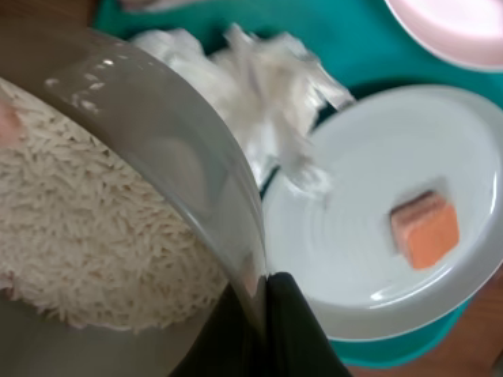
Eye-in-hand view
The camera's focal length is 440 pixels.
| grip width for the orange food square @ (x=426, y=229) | 0.042 m |
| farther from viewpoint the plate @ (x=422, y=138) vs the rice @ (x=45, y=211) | the plate |
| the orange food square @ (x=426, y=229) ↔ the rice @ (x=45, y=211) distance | 0.229 m |
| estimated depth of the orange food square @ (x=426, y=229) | 0.274 m |
